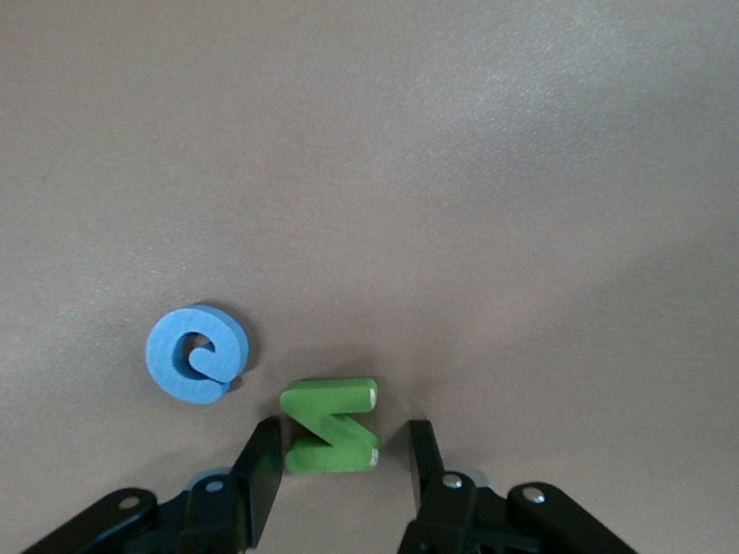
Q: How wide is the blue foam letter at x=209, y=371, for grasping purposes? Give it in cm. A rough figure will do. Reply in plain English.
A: roughly 3cm
